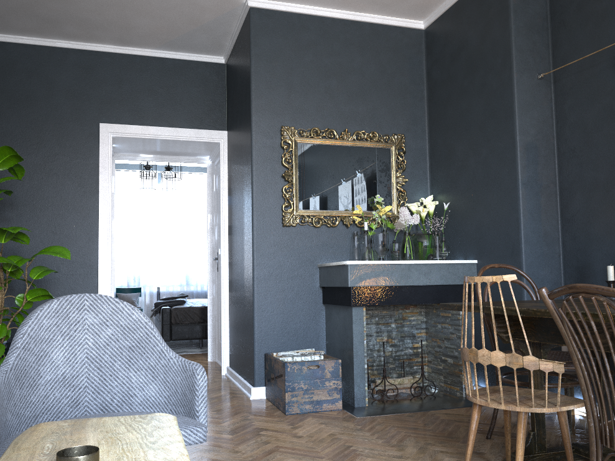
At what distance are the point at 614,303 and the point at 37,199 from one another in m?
4.56

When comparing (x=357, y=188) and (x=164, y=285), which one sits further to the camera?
(x=164, y=285)

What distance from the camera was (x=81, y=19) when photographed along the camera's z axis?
4507 millimetres

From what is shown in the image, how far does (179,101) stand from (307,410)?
312 cm

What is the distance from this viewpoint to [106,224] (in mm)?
4833

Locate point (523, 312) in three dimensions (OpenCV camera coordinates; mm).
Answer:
(809, 307, 2062)

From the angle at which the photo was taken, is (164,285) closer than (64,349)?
No

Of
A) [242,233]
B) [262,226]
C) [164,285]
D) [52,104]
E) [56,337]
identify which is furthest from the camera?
[164,285]

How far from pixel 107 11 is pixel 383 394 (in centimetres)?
362

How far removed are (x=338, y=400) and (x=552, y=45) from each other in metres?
2.73

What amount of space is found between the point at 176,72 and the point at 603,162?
145 inches

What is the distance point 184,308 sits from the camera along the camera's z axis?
22.3ft

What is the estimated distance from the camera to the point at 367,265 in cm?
369

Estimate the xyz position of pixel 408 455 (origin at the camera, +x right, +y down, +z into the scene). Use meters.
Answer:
(0.49, 1.08, 2.63)

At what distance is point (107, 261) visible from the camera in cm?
480

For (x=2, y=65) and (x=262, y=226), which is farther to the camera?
(x=2, y=65)

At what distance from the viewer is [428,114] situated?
4.62 m

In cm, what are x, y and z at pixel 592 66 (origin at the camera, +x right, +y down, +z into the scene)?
(172, -99, 336)

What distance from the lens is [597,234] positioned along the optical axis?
3305 mm

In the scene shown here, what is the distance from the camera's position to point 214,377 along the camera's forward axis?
4880 millimetres

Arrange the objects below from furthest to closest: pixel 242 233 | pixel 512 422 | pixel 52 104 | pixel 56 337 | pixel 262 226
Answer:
pixel 52 104
pixel 242 233
pixel 262 226
pixel 512 422
pixel 56 337

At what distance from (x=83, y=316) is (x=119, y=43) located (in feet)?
12.3

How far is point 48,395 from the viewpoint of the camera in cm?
176
